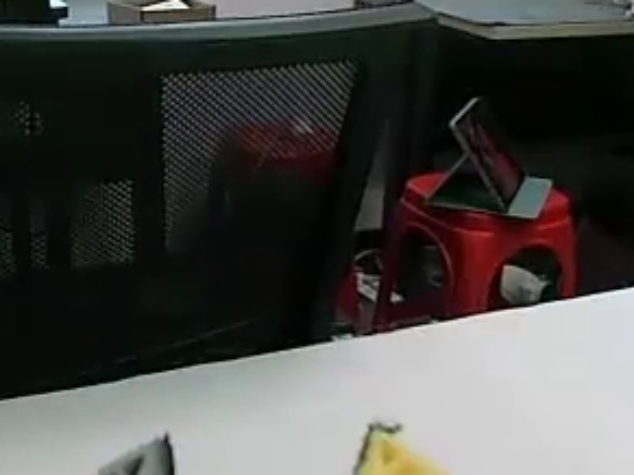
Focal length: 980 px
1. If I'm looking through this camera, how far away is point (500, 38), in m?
~2.064 meters.
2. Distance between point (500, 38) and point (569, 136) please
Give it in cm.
~40.6 centimeters.
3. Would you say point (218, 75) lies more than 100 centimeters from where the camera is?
Nope.
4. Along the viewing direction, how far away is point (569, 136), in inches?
~93.0 inches.
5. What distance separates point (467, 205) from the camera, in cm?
~186.0 centimeters.
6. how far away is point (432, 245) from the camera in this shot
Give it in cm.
~192.9 centimeters.
